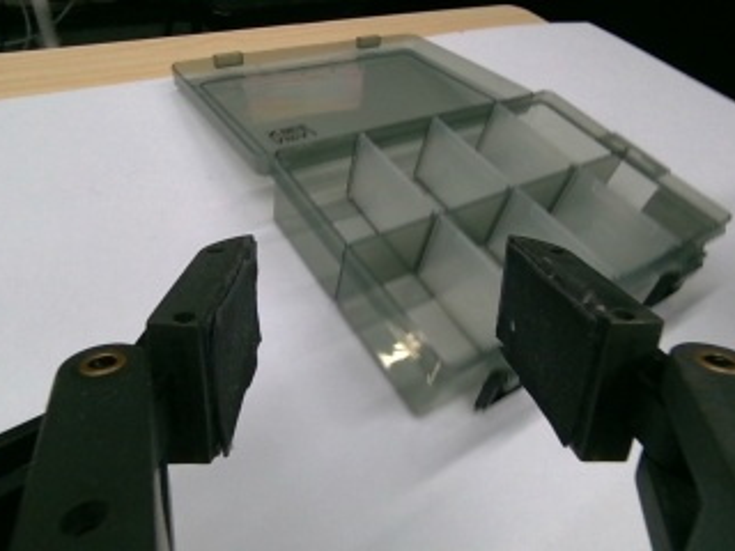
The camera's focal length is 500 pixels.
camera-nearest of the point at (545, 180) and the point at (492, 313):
The point at (492, 313).
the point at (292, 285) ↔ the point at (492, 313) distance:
9.0 cm.
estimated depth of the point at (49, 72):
34.6 cm.
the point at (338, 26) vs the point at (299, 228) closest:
The point at (299, 228).
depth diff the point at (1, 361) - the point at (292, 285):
-5.1 cm.
